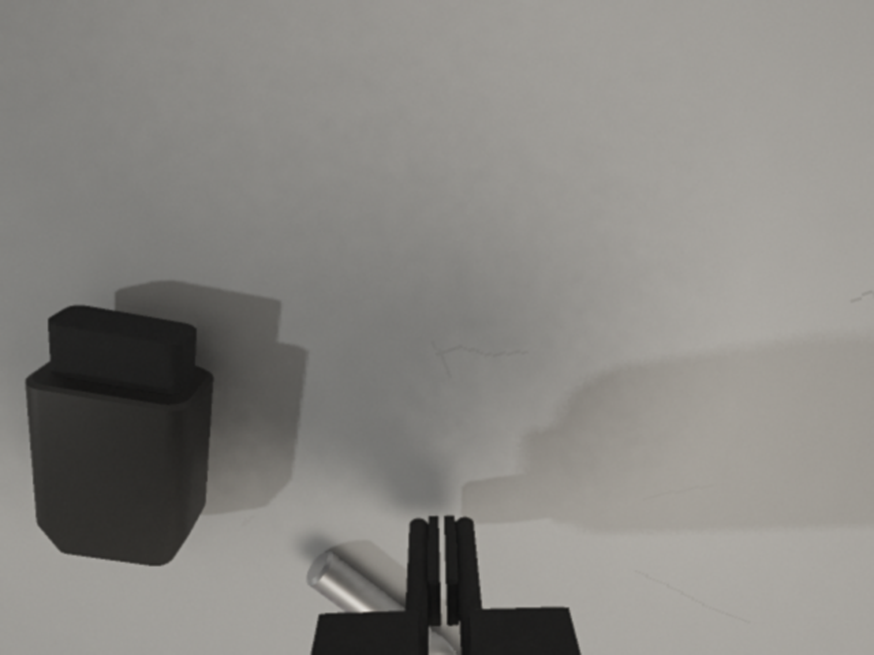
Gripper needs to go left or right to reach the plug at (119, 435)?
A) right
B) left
B) left
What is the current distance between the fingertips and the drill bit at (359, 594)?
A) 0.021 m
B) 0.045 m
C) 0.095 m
A) 0.021 m
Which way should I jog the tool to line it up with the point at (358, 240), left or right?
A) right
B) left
B) left
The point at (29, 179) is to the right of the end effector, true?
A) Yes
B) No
B) No
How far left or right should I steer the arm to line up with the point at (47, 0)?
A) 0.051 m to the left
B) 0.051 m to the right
A) 0.051 m to the left
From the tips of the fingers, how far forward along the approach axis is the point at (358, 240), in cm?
0.8 cm.
